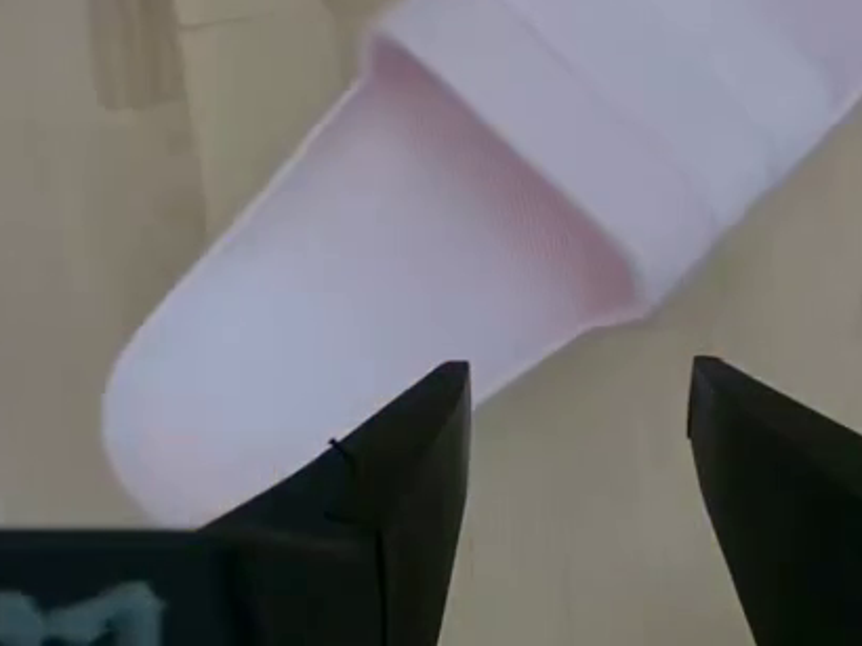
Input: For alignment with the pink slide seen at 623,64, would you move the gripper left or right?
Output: In the photo, the pink slide seen at 623,64 is found to the right of the gripper.
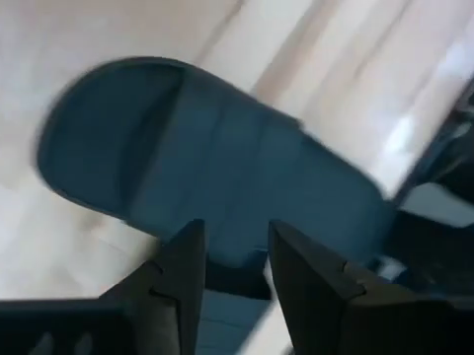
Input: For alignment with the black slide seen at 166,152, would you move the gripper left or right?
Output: In the photo, the black slide seen at 166,152 is found to the left of the gripper.
